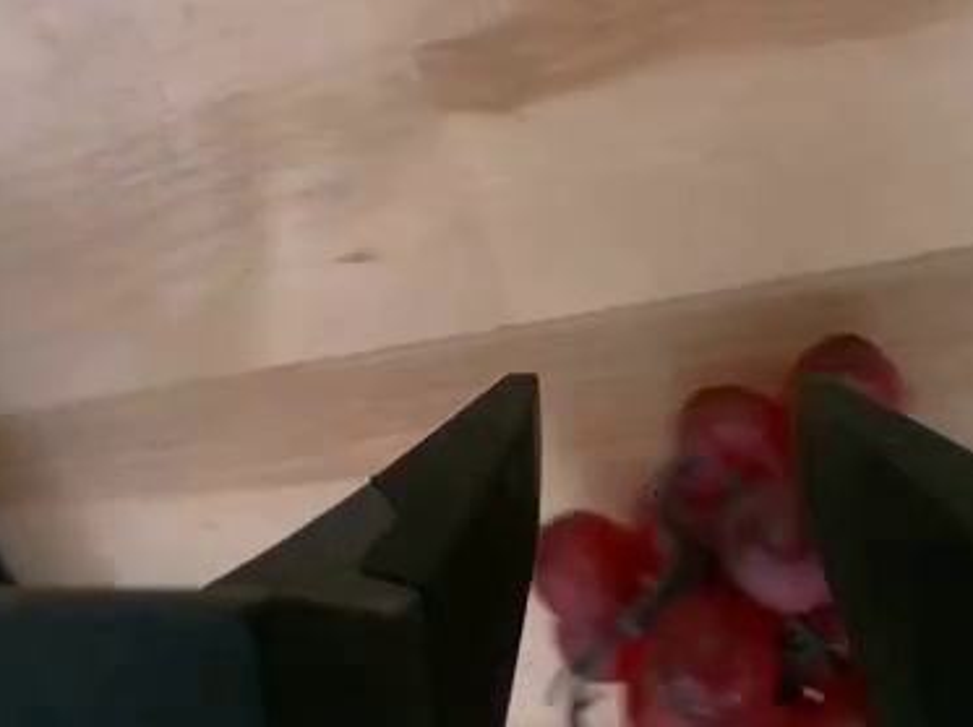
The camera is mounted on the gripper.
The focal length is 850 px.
Operator: How big is the gap between the gripper tips and the red grapes at 726,569, in millimetres? Leave out the unit.
Robot: 29
